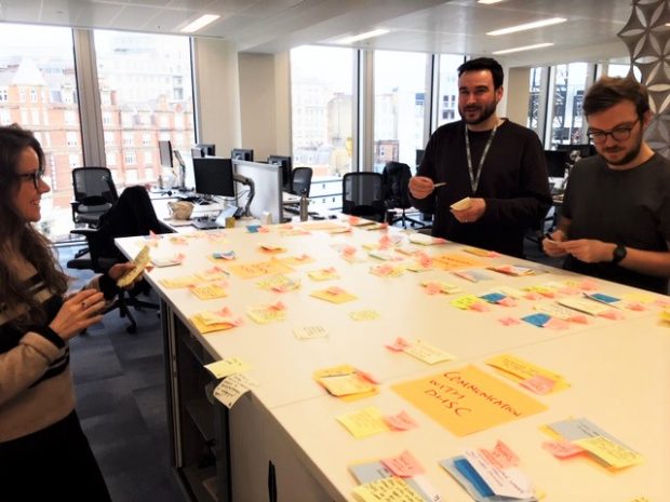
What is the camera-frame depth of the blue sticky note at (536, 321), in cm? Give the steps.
Opposite edges: (523, 316), (546, 324)
Real size parallel to the image plane ≈ 6.9 cm
Apparent size = √((546 - 523)² + (324 - 316)²) = 24 px
Focal length ≈ 520 px
Distance from the camera = focal length · real size / apparent size = 520 · 6.9 / 24 = 149.5 cm
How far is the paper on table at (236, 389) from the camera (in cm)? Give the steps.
Opposite edges: (218, 401), (247, 375)
Real size parallel to the image plane ≈ 8.3 cm
Apparent size = √((247 - 218)² + (401 - 375)²) = 39 px
Distance from the camera = focal length · real size / apparent size = 520 · 8.3 / 39 = 110.7 cm
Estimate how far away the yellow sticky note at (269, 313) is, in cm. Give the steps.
Opposite edges: (248, 316), (286, 309)
Real size parallel to the image plane ≈ 11.2 cm
Apparent size = √((286 - 248)² + (316 - 309)²) = 39 px
Distance from the camera = focal length · real size / apparent size = 520 · 11.2 / 39 = 149.3 cm
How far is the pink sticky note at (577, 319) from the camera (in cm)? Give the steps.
Opposite edges: (565, 318), (588, 321)
Real size parallel to the image plane ≈ 6.7 cm
Apparent size = √((588 - 565)² + (321 - 318)²) = 23 px
Distance from the camera = focal length · real size / apparent size = 520 · 6.7 / 23 = 151.5 cm
